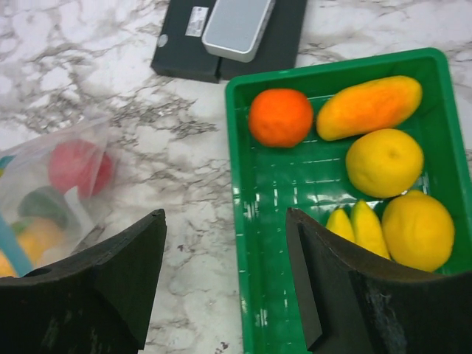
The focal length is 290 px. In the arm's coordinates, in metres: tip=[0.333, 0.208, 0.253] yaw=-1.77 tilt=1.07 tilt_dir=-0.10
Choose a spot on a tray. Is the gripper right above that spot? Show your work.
Tray: pixel (273, 199)
Going straight down, the gripper lands at: (267, 227)
Gap right in the picture ≈ 0.008 m
Gap up in the picture ≈ 0.035 m
Picture right, in the arm's axes = (cos(yaw), sin(yaw)) = (cos(-1.77), sin(-1.77)) = (-0.198, -0.980)
Picture up, in the arm's axes = (-sin(yaw), cos(yaw)) = (0.980, -0.198)
Move = gap right × picture right + gap up × picture up = 0.008 × (-0.198, -0.980) + 0.035 × (0.980, -0.198) = (0.033, -0.015) m
Target = tip + move = (0.333, 0.208) + (0.033, -0.015) = (0.366, 0.193) m
Distance to move = √(0.033² + (-0.015)²) = 0.036 m
Lined up (within 0.02 m)? 0.036 ≥ 0.02, so no
